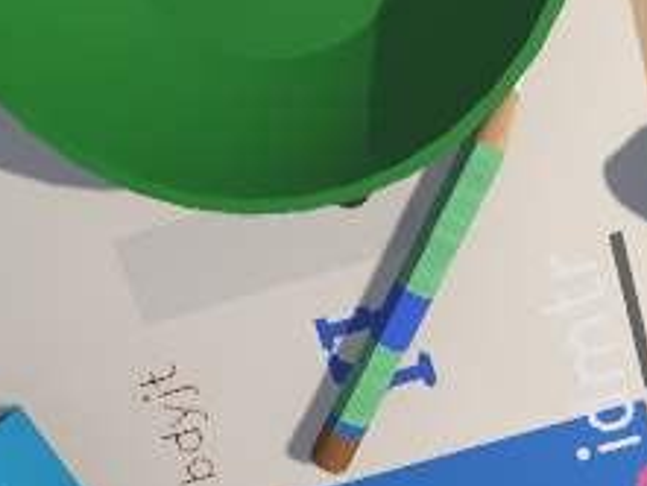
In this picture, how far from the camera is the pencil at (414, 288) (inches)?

8.3in

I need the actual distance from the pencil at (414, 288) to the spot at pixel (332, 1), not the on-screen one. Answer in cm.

6.7cm

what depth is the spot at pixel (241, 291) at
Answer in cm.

22.4cm

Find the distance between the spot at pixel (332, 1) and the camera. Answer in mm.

206mm

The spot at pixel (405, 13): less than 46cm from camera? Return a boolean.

True

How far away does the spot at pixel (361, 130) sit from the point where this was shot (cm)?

19.3cm

